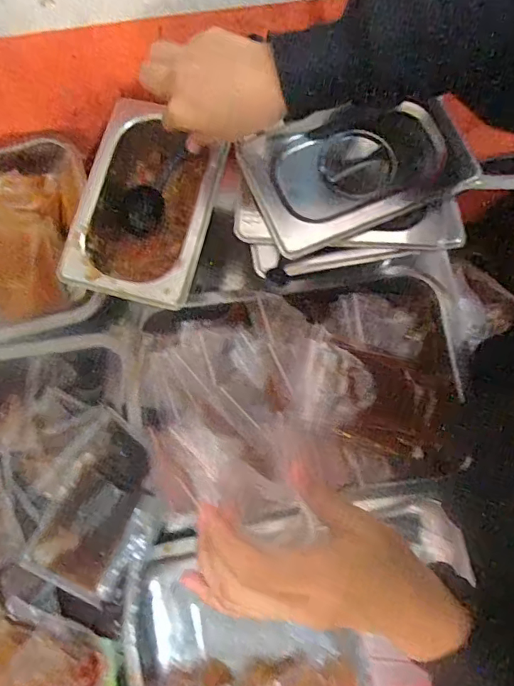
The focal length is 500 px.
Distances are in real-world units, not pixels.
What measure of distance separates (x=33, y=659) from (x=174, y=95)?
422mm

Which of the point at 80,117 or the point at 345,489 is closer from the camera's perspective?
the point at 345,489

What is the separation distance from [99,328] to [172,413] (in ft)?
0.350

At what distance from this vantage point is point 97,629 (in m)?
0.395

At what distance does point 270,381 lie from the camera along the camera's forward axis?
0.450 m

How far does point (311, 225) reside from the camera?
0.409 m

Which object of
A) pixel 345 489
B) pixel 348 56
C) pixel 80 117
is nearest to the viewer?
pixel 348 56

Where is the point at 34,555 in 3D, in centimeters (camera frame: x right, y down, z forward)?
(-17.1, 16.3, 38.9)

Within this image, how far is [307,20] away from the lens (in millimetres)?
405

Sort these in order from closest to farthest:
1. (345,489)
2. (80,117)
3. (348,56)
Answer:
(348,56) < (345,489) < (80,117)

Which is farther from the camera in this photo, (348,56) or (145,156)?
(145,156)

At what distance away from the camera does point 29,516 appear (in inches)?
15.90

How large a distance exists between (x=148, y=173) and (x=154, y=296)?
0.144 meters

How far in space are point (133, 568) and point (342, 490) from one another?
0.183 metres

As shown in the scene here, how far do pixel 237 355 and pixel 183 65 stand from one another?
0.240m

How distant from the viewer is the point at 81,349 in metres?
0.456

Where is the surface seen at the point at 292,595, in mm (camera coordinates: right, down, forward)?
(16, 115, 235)

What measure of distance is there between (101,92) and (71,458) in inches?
13.21

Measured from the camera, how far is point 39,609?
38.2 cm

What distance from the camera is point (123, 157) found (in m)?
0.466

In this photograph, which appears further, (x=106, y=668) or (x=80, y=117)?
(x=80, y=117)

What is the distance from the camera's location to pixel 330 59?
1.251 ft

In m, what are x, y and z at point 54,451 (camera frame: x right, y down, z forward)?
(-0.167, 0.089, 0.413)
